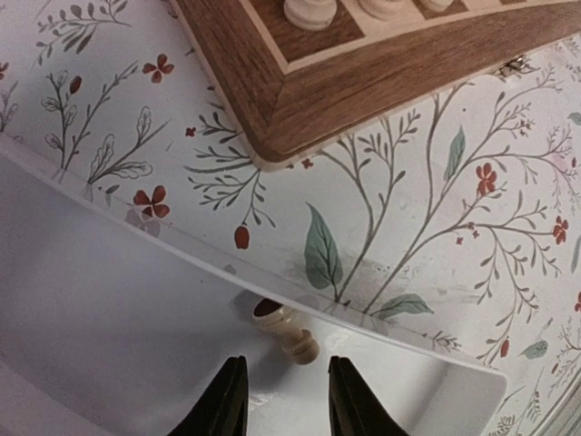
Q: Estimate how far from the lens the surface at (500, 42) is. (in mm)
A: Looks like 103 millimeters.
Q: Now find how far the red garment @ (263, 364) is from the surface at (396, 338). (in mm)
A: This image doesn't seem to have a red garment in it.
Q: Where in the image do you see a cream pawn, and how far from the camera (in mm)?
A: (289, 331), 101 millimeters
